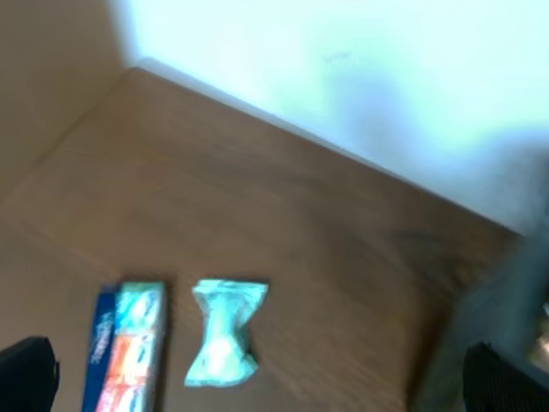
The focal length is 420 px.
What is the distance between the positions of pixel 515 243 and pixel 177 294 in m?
0.48

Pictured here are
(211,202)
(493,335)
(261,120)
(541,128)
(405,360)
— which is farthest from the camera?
(261,120)

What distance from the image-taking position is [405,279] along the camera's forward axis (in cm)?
56.7

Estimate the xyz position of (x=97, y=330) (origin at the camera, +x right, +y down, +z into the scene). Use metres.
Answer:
(-0.200, 0.141, 0.460)

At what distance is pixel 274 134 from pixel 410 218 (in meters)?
0.25

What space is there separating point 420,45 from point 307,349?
0.38 metres

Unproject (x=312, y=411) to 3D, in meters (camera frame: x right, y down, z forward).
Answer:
(0.045, 0.241, 0.482)

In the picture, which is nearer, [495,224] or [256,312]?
[256,312]

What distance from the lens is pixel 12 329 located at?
508mm

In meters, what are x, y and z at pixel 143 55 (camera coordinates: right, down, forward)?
(-0.235, -0.271, 0.745)

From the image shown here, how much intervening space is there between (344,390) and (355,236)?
20.8 centimetres

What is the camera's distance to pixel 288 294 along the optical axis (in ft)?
1.80

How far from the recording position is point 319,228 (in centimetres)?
59.9

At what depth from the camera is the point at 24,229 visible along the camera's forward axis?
0.58 metres

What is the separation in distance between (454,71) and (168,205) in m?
0.41

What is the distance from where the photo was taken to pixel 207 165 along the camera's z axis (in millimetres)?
643

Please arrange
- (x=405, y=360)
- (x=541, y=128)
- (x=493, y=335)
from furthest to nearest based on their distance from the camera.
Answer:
1. (x=405, y=360)
2. (x=541, y=128)
3. (x=493, y=335)

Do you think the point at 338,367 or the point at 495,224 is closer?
the point at 338,367

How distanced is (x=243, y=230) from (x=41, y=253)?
28.1cm

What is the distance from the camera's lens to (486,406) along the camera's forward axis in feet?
0.28

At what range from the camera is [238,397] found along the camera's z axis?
19.07 inches

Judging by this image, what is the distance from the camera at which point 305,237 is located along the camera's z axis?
1.940ft
